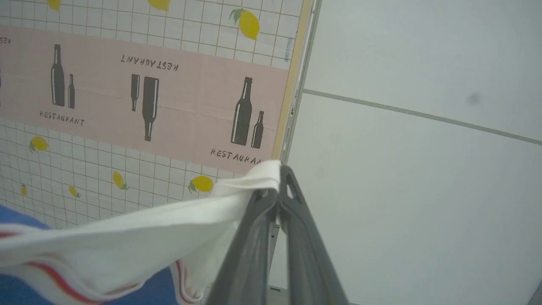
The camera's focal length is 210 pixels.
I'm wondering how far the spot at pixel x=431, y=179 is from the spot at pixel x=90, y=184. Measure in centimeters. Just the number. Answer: 117.3
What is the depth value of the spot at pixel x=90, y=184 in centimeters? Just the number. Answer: 67.5
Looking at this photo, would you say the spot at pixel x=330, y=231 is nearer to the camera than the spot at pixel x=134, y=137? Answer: nope
